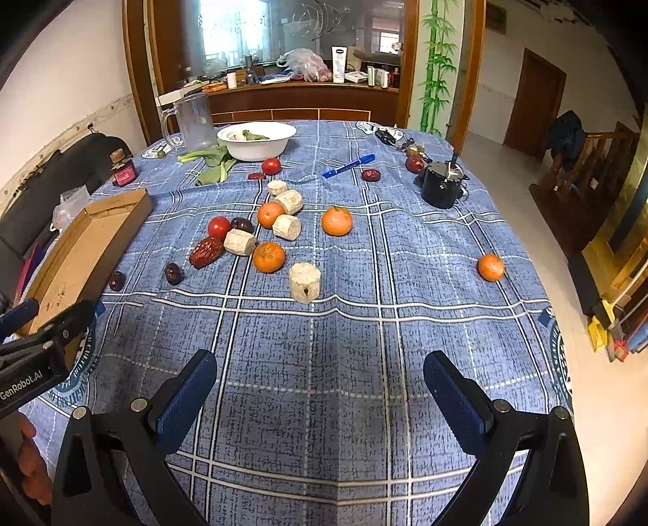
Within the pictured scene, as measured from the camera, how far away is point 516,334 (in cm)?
19.0

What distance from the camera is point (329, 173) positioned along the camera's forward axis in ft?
1.248

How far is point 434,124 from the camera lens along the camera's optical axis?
2.859 feet

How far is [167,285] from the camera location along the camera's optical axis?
245mm

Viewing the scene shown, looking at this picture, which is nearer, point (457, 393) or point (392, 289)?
point (457, 393)

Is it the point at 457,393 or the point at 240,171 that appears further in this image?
the point at 240,171

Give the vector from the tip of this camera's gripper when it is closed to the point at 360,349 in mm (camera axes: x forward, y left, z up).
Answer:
(73, -33, -23)

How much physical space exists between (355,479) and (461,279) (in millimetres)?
226

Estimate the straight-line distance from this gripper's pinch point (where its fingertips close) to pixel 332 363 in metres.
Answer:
0.072

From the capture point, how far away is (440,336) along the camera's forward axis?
0.672 ft

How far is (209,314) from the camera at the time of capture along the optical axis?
0.733ft

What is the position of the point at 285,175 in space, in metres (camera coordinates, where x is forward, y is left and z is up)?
(0.382, 0.057, 0.170)

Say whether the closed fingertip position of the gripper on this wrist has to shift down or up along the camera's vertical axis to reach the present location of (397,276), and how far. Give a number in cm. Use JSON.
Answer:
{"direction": "up", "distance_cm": 3.9}

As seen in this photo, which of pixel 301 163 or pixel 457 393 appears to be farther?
pixel 301 163

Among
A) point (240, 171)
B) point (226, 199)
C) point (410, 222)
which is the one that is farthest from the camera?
point (240, 171)

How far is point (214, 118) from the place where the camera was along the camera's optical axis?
2.957 ft

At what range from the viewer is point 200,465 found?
133 mm

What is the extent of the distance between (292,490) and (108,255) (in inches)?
13.40

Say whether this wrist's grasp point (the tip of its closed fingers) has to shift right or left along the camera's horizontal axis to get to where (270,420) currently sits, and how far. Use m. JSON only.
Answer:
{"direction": "left", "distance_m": 0.038}

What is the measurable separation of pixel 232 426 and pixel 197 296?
138 millimetres

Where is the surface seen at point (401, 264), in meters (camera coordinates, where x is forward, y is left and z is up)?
(0.258, -0.087, 0.016)

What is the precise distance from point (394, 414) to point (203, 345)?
17.3cm

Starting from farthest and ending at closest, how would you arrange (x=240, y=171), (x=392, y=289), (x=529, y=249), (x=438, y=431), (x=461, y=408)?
1. (x=529, y=249)
2. (x=240, y=171)
3. (x=392, y=289)
4. (x=438, y=431)
5. (x=461, y=408)

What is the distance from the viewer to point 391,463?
14.0 cm

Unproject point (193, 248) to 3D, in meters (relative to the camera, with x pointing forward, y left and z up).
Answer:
(0.278, 0.156, 0.038)

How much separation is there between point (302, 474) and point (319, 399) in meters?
0.061

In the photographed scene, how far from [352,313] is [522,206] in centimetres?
256.4
